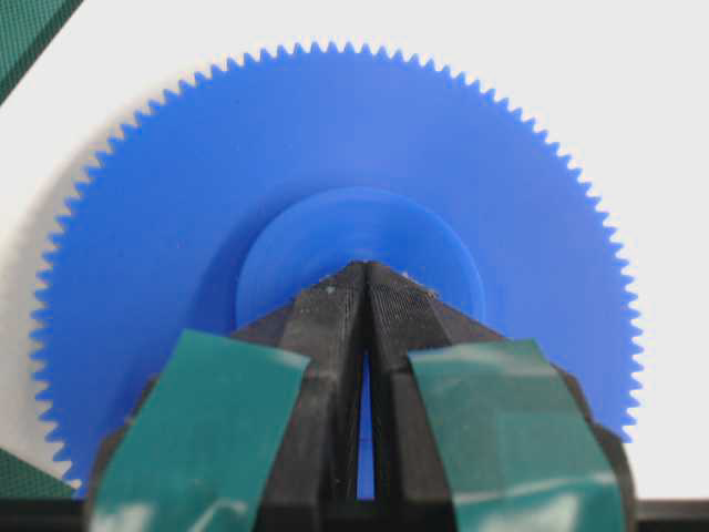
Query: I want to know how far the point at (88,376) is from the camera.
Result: ~15.4 centimetres
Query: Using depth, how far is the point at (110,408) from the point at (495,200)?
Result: ~9.7 centimetres
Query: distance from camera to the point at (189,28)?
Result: ~15.9 centimetres
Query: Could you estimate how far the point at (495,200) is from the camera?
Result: ~15.9 centimetres
